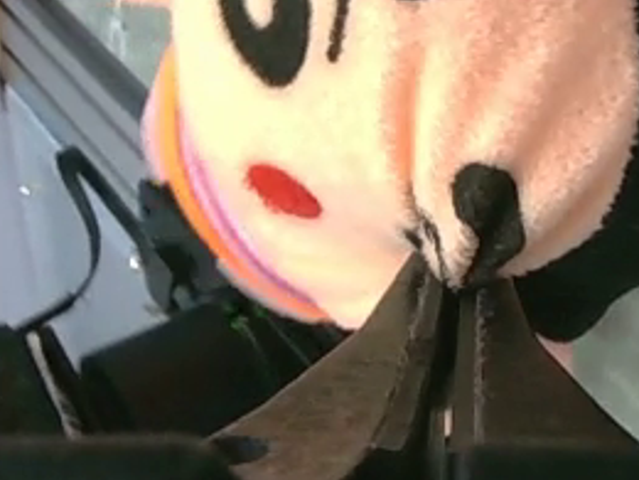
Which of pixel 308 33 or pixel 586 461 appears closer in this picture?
pixel 586 461

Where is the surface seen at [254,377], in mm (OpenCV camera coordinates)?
(-22, 50, 371)

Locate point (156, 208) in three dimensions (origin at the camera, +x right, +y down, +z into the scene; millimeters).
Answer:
(-69, -15, 439)

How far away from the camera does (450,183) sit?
0.116 metres

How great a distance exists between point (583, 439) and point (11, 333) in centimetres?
29.6

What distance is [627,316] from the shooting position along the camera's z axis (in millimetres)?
222

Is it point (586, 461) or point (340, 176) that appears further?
point (340, 176)

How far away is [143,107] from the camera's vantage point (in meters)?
0.440

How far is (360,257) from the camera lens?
0.476 feet

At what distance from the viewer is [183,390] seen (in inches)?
14.13

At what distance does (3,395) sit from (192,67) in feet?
0.698

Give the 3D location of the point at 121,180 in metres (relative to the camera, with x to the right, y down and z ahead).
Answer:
(-0.092, -0.029, 0.484)

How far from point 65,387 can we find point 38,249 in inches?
13.45

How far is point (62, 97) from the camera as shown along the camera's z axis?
0.527 meters

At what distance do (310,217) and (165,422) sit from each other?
226 millimetres

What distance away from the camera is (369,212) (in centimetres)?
13.1

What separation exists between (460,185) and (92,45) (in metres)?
0.391

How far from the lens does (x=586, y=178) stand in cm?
11.3

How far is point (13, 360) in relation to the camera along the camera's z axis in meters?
0.337

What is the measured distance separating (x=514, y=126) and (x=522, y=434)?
44mm
